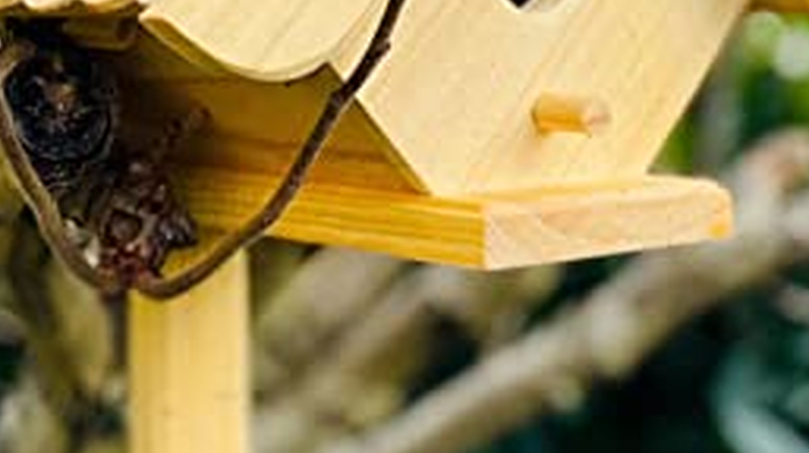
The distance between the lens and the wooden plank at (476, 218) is 55.2 cm.
